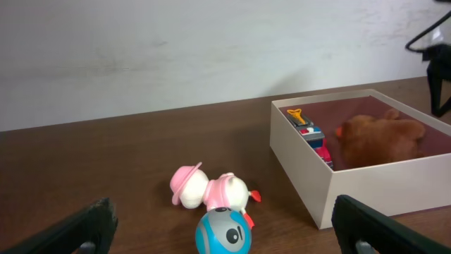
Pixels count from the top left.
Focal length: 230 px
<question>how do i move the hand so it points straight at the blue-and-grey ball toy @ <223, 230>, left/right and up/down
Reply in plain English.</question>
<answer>The end effector points straight at the blue-and-grey ball toy @ <223, 230> after shifting 0.3 centimeters left and 11.3 centimeters down.</answer>
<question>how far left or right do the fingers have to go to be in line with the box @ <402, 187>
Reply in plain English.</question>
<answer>Measured left/right from the fingertips, the box sits 19.9 centimeters right.</answer>
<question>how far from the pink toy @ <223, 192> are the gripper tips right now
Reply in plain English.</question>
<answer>The distance separating the pink toy @ <223, 192> from the fingertips is 19.5 centimeters.</answer>
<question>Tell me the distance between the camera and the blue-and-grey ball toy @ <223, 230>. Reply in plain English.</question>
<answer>In this image, the depth of the blue-and-grey ball toy @ <223, 230> is roughly 22.0 centimeters.</answer>
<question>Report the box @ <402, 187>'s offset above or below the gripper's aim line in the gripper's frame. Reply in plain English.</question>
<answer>The TCP, moving up or down in the end effector's frame to center on the box @ <402, 187>, needs to go 10.1 centimeters down.</answer>
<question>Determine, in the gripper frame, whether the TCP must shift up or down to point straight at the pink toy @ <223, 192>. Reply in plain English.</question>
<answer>For pointing at the pink toy @ <223, 192>, the required vertical shift in the end effector's frame is down.</answer>
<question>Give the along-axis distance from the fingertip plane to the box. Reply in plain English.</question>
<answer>Along the tool axis, the box sits beyond the tool tip by 13.0 centimeters.</answer>
